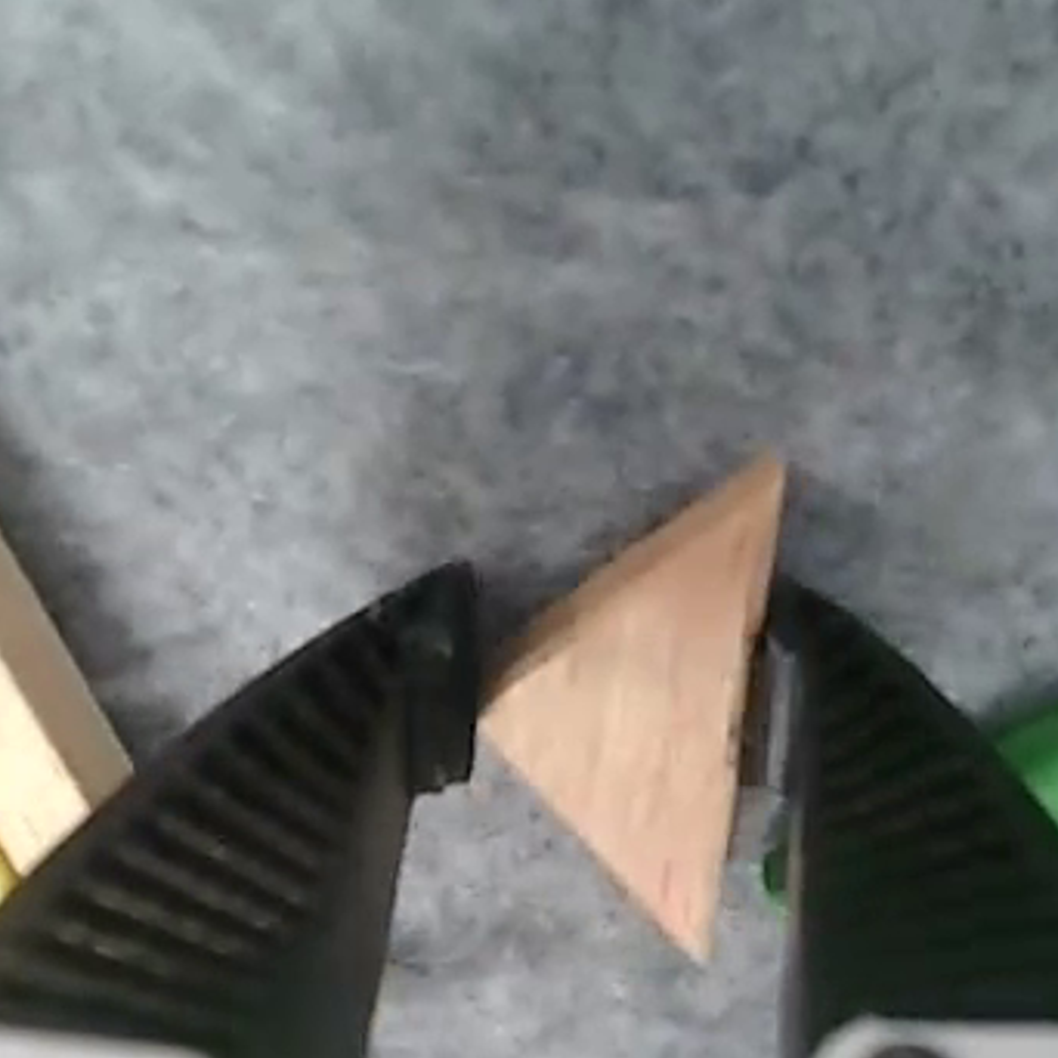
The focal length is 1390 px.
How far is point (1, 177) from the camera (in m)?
0.107
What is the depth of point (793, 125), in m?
0.103
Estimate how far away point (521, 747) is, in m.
0.114
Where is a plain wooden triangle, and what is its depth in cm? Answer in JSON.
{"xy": [617, 713], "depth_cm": 11.2}
